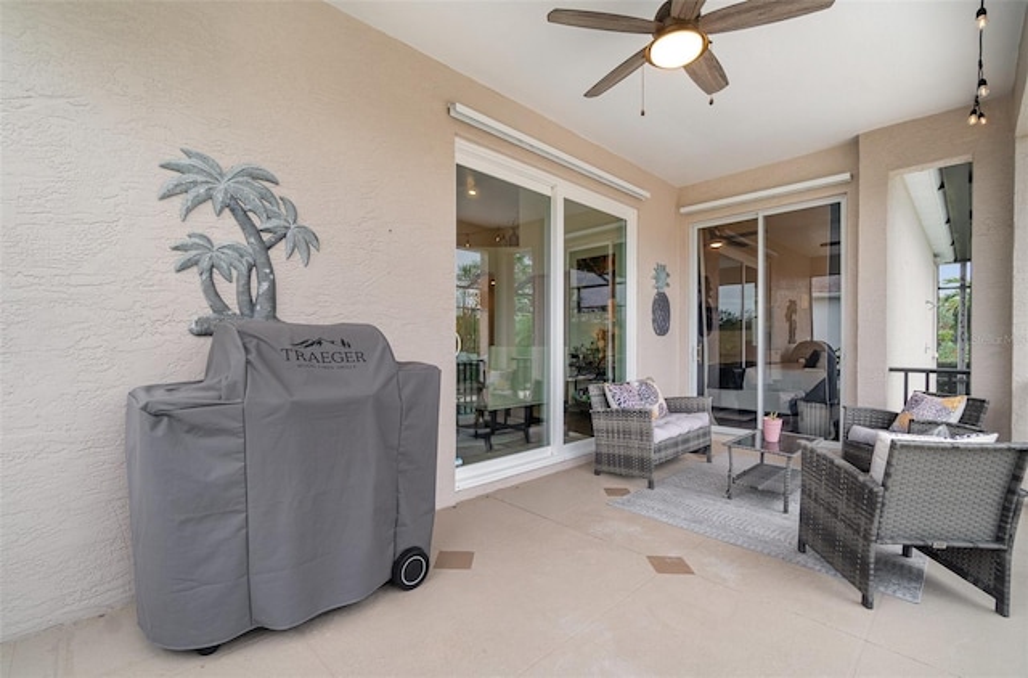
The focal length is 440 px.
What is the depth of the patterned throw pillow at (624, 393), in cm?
410.5
